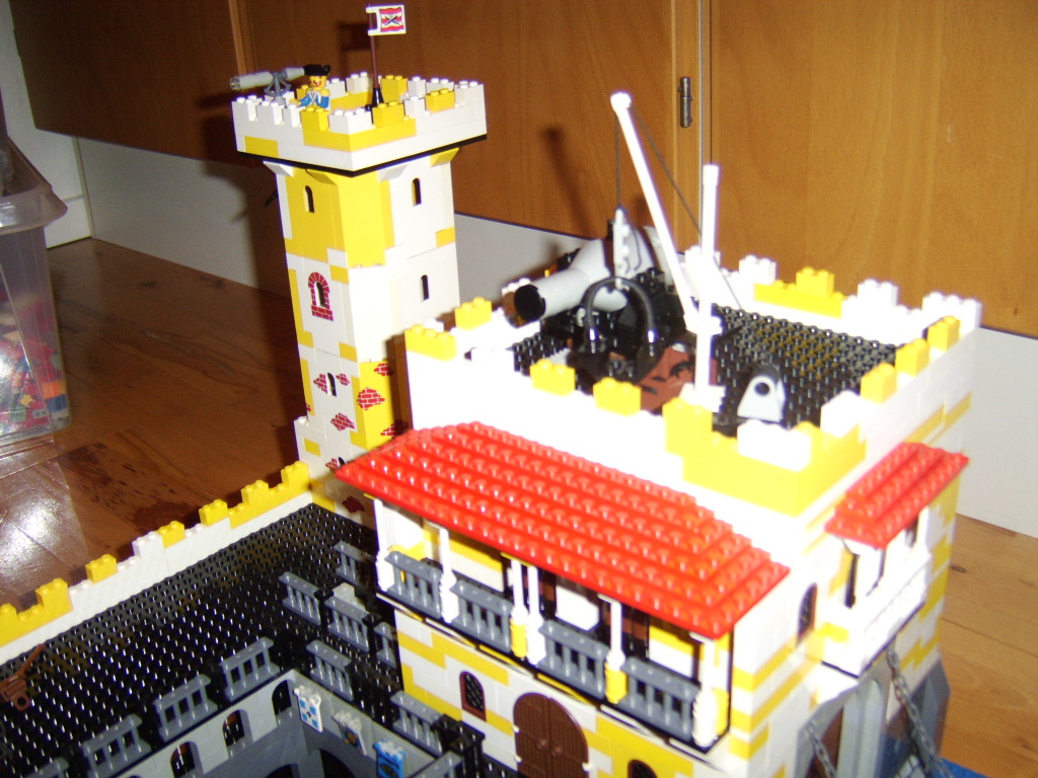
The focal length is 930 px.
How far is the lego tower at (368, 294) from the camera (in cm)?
60.2
